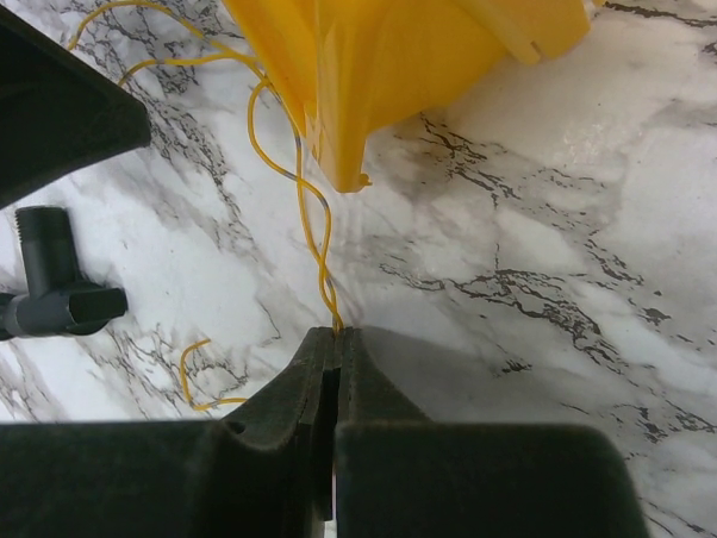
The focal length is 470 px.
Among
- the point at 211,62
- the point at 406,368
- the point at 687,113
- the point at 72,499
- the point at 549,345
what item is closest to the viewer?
the point at 72,499

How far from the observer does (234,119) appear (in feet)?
0.54

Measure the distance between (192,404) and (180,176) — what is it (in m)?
0.10

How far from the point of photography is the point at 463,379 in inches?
5.33

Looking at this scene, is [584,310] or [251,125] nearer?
[584,310]

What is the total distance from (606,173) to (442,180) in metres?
0.04

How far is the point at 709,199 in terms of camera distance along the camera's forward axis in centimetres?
10.0

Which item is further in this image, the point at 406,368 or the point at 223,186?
the point at 223,186

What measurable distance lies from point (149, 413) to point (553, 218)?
20.0cm

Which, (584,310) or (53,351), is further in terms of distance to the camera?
(53,351)

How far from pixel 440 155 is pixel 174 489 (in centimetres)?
11.4

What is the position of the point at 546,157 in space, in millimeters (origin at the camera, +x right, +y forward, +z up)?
(46, 115, 27)

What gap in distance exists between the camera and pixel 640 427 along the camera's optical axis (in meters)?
0.11

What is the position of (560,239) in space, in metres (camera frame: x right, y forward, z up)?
(0.050, 0.116, 0.007)

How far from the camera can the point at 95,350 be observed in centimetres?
23.8

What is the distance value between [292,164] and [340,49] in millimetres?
96

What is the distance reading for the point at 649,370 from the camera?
110 millimetres

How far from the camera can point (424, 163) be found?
0.432ft

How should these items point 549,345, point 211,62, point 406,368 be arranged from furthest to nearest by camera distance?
point 211,62, point 406,368, point 549,345

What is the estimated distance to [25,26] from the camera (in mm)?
105

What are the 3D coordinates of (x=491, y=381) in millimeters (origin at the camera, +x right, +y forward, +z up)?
(37, 131, -32)

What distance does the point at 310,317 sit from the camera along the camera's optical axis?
161 millimetres

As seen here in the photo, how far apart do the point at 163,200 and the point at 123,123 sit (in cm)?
6.1
